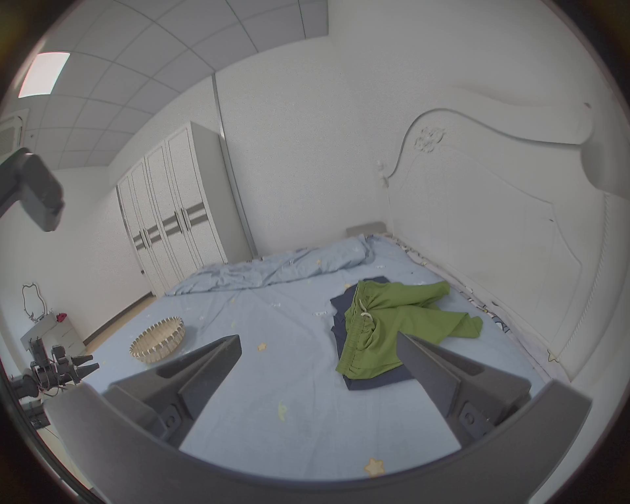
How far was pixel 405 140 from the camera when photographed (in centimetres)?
68.2

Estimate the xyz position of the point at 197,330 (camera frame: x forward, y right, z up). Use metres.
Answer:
(0.628, -0.520, -0.347)

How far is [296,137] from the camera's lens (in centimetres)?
162.6

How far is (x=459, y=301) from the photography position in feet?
1.432

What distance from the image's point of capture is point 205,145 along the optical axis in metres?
1.400

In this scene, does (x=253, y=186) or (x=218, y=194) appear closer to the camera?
(x=218, y=194)

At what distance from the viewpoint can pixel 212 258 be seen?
1593 millimetres

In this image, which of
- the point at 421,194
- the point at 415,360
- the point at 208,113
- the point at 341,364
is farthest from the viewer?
the point at 208,113

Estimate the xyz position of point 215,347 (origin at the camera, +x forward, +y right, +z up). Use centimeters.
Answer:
(6.8, -4.7, -4.5)

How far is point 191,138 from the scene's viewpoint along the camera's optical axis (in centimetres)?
121.2

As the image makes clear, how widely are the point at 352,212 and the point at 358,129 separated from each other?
3.012 feet

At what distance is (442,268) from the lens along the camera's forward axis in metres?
0.630

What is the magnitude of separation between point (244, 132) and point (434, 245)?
2.135 meters

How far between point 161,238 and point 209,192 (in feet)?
2.895

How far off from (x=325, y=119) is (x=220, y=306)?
1.961 metres

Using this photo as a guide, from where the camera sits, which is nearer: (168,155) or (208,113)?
(168,155)

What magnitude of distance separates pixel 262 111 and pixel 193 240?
160.5 cm

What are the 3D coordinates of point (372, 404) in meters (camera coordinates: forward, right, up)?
(0.260, 0.118, -0.306)

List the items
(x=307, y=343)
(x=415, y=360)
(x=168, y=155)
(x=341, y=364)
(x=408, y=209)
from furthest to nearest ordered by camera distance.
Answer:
(x=168, y=155), (x=408, y=209), (x=307, y=343), (x=341, y=364), (x=415, y=360)

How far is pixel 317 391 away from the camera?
1.049 feet

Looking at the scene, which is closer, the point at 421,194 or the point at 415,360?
the point at 415,360

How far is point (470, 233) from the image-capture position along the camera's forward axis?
1.411 ft

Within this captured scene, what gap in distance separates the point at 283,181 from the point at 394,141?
1276 millimetres
